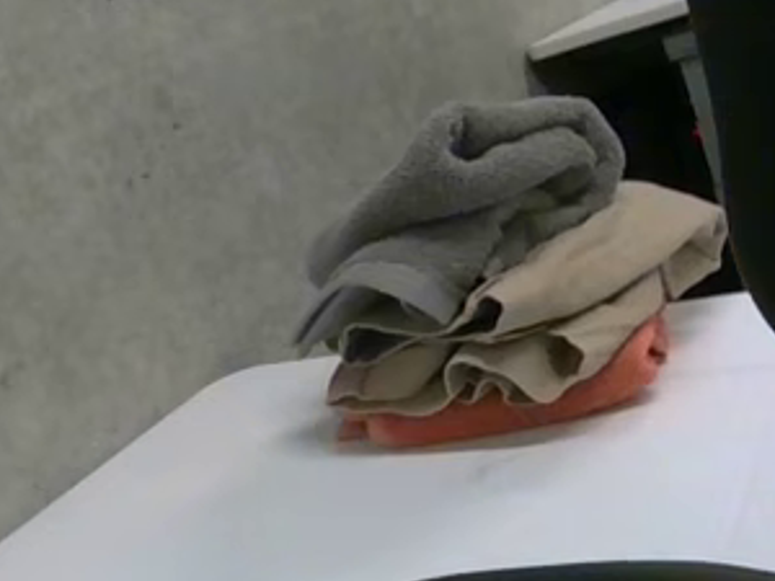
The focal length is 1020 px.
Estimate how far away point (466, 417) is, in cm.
62.7
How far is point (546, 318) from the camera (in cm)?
57.8
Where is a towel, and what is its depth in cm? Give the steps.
Position in the image: (489, 179)
Edges: (302, 320), (593, 105)
Size in pixels = √((593 - 302)² + (320 - 105)²) = 362 px
Real size ≈ 23.6 cm
Distance = focal length × real size / size in pixels = 1020 × 23.6 / 362 = 66.5 cm
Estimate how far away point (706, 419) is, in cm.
55.5
